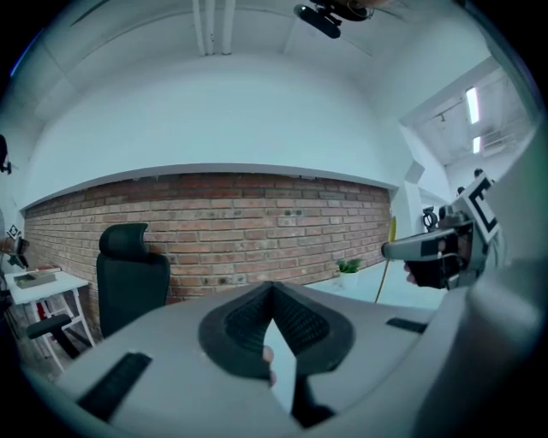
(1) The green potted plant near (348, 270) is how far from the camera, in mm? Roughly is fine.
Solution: 590 mm
